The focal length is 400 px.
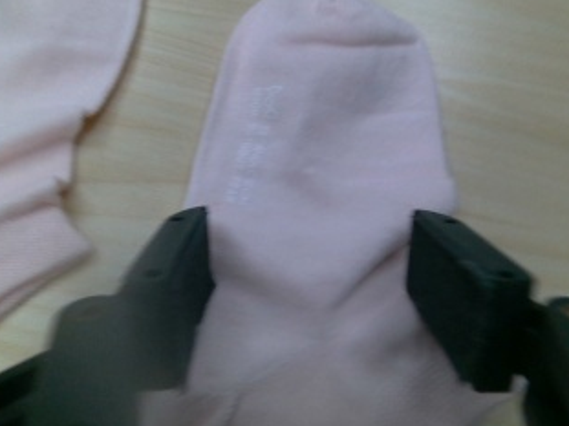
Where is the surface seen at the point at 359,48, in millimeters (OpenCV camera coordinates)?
(28, -62, 150)

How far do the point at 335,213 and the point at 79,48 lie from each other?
11.0 centimetres

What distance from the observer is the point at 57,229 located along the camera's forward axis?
0.361 feet

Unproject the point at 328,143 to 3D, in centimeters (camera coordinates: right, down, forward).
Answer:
(1.4, -2.2, 12.4)

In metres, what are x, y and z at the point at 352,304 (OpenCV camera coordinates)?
(0.016, 0.022, 0.094)

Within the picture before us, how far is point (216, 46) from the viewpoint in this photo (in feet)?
0.478

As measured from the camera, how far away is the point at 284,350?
0.087 metres

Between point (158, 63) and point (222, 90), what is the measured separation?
3.0 centimetres

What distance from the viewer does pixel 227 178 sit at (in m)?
0.112

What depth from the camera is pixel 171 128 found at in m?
0.130

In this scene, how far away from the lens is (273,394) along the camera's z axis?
0.272ft

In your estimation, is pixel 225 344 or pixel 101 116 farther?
pixel 101 116

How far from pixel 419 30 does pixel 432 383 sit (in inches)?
5.58

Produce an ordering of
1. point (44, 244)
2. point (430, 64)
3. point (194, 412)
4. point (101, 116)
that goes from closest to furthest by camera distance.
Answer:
point (194, 412), point (44, 244), point (101, 116), point (430, 64)

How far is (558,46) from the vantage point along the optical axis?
17.5cm

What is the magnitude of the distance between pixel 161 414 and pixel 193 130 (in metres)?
0.083

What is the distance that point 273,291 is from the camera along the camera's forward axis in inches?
3.67

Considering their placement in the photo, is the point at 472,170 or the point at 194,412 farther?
the point at 472,170

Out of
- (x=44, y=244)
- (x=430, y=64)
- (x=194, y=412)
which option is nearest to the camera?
(x=194, y=412)

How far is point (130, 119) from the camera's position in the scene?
129mm

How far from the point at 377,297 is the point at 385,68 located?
9.1 centimetres

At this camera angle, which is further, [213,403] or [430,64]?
[430,64]

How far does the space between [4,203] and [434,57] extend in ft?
0.531
